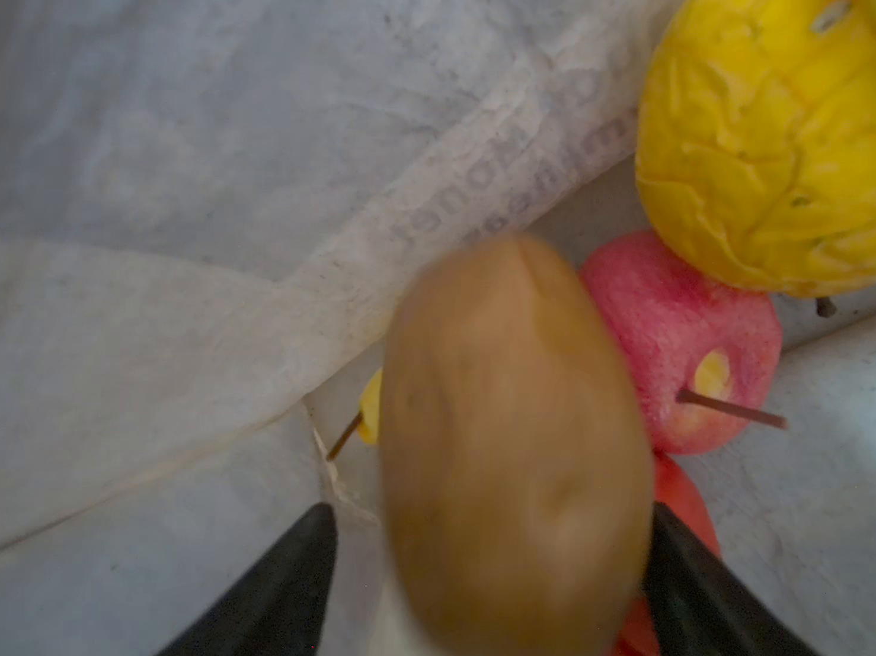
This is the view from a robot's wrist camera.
[request] In the camera image, if the gripper moves a little to the left, is it moving away from or toward the red apple located at (686, 338)? Answer in JSON.
[reply] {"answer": "away from"}
[request] If fog creeps into the image from the bottom edge, which of the red apple located at (686, 338) or the bumpy yellow fruit located at (834, 129) is swallowed first? Answer in JSON.
[reply] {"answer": "the red apple"}
